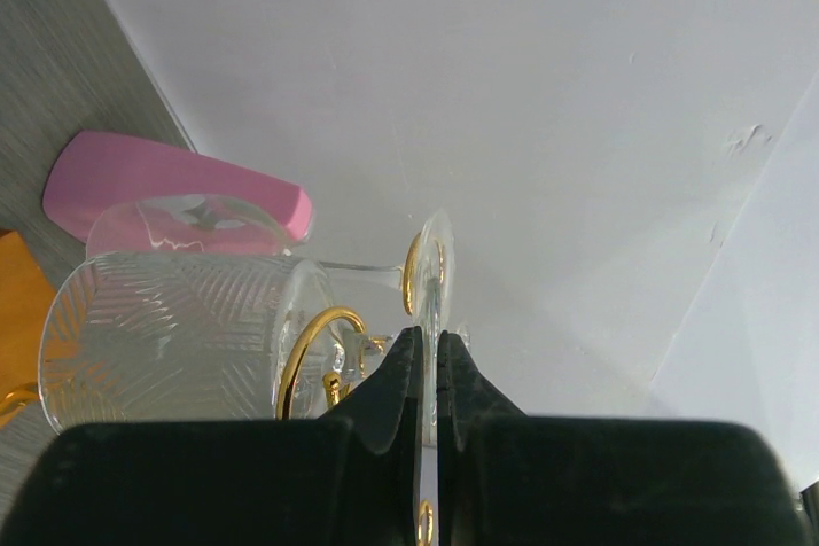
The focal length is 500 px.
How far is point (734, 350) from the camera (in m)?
0.678
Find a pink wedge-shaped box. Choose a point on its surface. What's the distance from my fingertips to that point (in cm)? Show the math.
Where the fingertips would meet: at (425, 337), depth ≈ 14.9 cm
Pink wedge-shaped box: at (112, 169), depth ≈ 39.8 cm
Forward = object depth − fingertip depth = 39.8 − 14.9 = 24.9 cm
Right of the fingertips ≈ -25.8 cm
Down from the fingertips ≈ -10.5 cm
Straight-line distance = √(forward² + right² + down²) = √(24.9² + (-25.8)² + (-10.5)²) = 37.4 cm
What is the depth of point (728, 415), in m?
0.816
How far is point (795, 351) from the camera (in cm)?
65.4
